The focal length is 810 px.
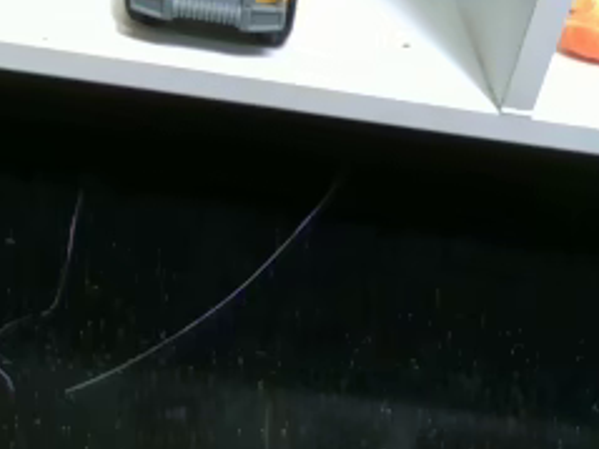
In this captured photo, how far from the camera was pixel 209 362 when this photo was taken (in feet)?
0.999

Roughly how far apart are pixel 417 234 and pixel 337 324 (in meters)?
0.079

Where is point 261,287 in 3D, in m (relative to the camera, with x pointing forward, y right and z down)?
(0.342, -0.016, 0.026)

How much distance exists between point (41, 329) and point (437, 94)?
17.1 cm

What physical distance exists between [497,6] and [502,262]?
4.92 inches

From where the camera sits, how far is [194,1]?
11.12 inches

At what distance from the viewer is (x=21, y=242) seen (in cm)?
33.9

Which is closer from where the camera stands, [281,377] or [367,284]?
[281,377]

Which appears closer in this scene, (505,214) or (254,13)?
(254,13)

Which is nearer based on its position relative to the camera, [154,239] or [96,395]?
[96,395]

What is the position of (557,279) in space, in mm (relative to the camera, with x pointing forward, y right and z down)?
(382, 119, 25)

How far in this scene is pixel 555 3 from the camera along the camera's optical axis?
0.902 feet

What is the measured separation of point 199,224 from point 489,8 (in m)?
0.156

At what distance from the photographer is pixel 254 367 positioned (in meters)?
0.306

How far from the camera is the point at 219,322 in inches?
12.64

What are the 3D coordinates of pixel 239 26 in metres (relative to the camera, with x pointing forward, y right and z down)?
(0.291, -0.022, -0.072)

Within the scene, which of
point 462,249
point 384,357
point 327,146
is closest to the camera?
point 384,357

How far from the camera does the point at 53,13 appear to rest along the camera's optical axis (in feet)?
0.978

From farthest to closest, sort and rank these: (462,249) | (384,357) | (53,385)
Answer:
(462,249)
(384,357)
(53,385)

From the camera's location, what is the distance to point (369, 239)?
1.247ft

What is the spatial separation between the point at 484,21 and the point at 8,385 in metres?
0.228

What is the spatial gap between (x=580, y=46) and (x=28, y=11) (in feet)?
0.742

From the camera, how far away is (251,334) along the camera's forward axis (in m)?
0.319
